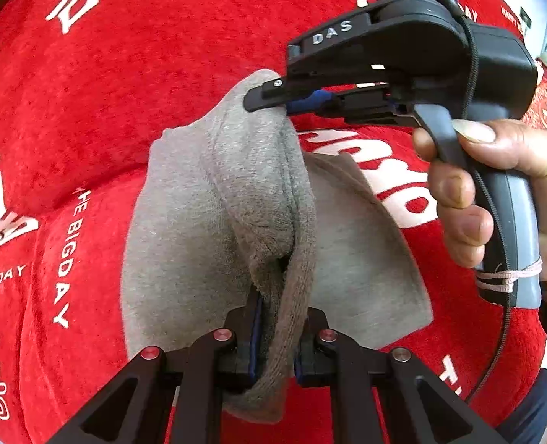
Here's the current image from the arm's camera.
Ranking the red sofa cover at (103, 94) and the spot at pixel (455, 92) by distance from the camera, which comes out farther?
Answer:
red sofa cover at (103, 94)
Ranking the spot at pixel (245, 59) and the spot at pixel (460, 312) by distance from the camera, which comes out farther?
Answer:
spot at pixel (245, 59)
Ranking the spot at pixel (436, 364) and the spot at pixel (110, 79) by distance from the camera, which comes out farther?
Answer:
spot at pixel (110, 79)
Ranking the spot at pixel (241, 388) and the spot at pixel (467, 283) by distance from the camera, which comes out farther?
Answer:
spot at pixel (467, 283)
